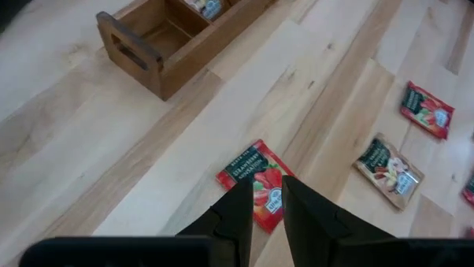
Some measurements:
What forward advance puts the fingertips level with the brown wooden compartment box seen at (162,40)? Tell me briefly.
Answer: 21.7 centimetres forward.
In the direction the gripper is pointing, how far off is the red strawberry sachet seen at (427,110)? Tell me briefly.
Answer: 24.7 centimetres in the pointing direction.
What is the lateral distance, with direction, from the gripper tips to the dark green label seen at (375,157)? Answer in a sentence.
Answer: I'd say 14.3 centimetres right.
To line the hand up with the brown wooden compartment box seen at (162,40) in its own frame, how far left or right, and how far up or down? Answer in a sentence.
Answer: To line the gripper up with the brown wooden compartment box seen at (162,40) in its own frame, it should move 10.6 centimetres left and 6.8 centimetres up.
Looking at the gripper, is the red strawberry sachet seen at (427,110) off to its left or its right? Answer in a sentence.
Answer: It's right for the red strawberry sachet seen at (427,110).
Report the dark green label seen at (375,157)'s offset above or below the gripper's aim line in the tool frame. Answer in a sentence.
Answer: The up/down offset of the dark green label seen at (375,157) from the tool axis, in the tool frame, is 6.1 centimetres down.
